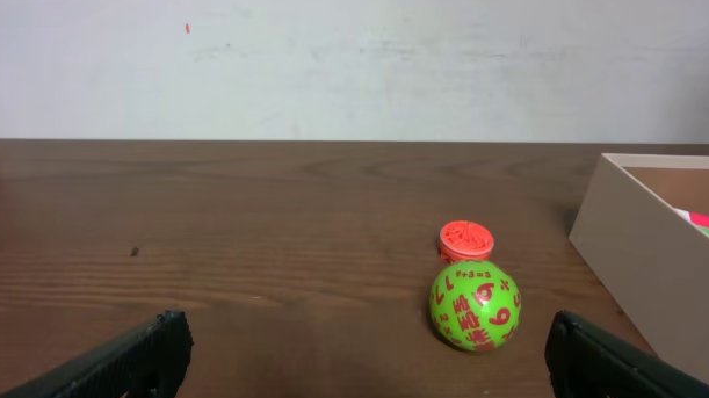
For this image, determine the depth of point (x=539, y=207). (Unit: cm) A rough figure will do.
46
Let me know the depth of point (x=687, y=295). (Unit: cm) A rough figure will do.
25
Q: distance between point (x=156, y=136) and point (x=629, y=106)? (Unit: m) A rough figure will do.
0.77
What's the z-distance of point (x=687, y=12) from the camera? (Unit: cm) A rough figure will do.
52
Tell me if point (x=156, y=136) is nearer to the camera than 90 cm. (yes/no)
yes
